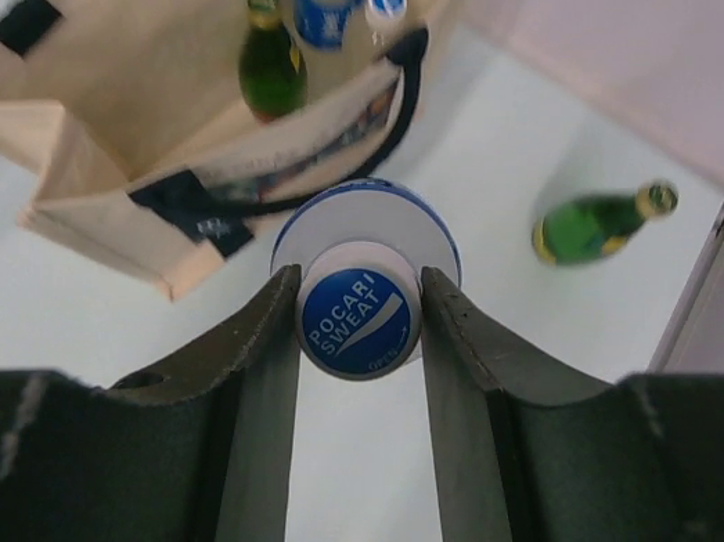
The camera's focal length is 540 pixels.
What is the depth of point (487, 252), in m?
0.57
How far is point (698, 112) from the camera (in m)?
0.57
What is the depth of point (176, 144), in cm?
56.2
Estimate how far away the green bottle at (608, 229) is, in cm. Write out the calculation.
Physical size ≈ 5.5 cm
Opposite edges: (599, 194), (614, 253)
Apparent size = √((614 − 599)² + (253 − 194)²) = 61 px
Distance = focal length × physical size ÷ apparent size = 540 × 5.5 ÷ 61 = 48.7 cm
